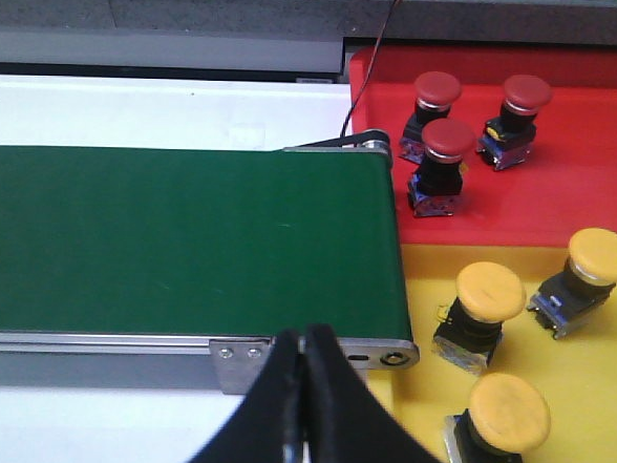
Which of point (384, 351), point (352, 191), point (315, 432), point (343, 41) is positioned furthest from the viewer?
point (343, 41)

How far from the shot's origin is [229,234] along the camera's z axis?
1.066 feet

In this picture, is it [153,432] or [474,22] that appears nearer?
[153,432]

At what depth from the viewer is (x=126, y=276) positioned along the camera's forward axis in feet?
0.996

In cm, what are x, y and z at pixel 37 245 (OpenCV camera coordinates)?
(-16.6, 0.8, 31.7)

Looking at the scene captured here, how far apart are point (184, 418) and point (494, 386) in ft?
0.606

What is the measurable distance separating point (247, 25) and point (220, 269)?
28.3 cm

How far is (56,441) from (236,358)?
125 millimetres

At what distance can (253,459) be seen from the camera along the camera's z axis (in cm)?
6.8

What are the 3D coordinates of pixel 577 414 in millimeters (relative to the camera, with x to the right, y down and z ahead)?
(166, 113, 326)

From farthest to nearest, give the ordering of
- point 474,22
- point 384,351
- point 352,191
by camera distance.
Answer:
point 474,22
point 352,191
point 384,351

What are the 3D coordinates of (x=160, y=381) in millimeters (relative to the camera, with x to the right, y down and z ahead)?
(-96, 97, 336)

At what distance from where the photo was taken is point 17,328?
0.922ft

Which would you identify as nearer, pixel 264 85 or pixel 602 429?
pixel 602 429

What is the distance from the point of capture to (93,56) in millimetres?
533

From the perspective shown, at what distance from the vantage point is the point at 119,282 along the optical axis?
30.0cm

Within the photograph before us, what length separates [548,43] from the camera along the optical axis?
1.673 ft

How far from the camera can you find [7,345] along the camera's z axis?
28.4cm

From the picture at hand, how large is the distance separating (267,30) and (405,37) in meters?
0.132

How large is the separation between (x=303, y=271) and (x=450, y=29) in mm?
310

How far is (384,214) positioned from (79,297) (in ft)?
0.629

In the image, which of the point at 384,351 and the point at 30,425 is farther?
the point at 30,425

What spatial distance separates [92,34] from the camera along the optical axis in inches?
20.00
